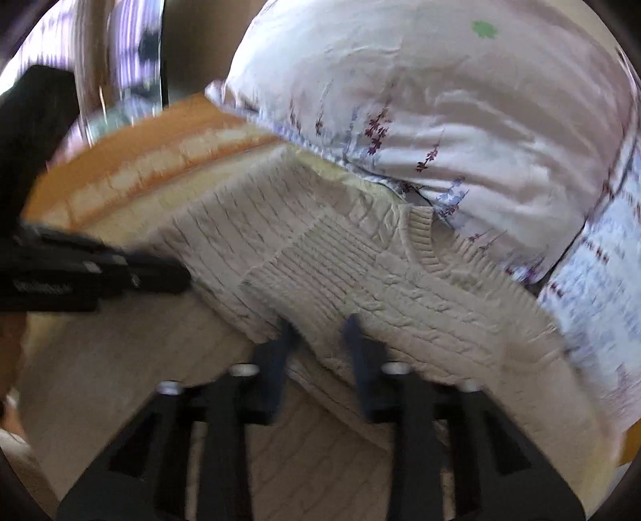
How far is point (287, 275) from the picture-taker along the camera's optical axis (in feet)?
0.53

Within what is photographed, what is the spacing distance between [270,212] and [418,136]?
149 millimetres

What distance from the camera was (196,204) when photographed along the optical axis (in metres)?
0.17

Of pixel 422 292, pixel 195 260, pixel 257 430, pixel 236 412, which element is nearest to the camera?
pixel 236 412

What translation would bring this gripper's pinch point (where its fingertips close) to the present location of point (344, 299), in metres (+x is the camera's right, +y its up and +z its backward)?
(0.015, 0.011, -0.032)

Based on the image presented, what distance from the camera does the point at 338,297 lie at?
0.16 metres

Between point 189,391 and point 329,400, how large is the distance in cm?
8.0

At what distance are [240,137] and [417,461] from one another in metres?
0.35

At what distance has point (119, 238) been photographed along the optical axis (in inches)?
6.37

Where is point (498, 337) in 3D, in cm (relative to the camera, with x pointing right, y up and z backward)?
(15.4, -6.6, -16.4)

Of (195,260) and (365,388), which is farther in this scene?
(195,260)

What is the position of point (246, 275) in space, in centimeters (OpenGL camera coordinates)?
(-4.7, -0.9, -15.3)

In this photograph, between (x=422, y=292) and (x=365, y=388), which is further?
(x=422, y=292)

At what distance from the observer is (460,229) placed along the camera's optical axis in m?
0.21

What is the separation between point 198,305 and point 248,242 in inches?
2.23

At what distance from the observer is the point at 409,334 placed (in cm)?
15.5

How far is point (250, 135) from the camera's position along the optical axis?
0.29 m

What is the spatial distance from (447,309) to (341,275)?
0.09 m

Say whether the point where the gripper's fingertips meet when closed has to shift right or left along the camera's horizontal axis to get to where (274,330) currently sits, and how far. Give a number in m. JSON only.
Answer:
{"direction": "left", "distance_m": 0.028}

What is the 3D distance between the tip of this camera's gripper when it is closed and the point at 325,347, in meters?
0.01

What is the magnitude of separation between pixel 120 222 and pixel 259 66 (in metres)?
0.25

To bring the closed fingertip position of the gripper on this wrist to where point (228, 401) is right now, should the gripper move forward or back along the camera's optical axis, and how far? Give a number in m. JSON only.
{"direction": "back", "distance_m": 0.064}

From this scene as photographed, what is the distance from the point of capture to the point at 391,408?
0.226ft

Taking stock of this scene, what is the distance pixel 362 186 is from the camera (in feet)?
0.82

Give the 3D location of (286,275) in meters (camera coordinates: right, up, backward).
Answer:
(-0.022, -0.010, -0.160)

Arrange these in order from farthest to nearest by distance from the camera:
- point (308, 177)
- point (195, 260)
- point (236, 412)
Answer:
point (308, 177)
point (195, 260)
point (236, 412)

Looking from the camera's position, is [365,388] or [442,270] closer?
[365,388]
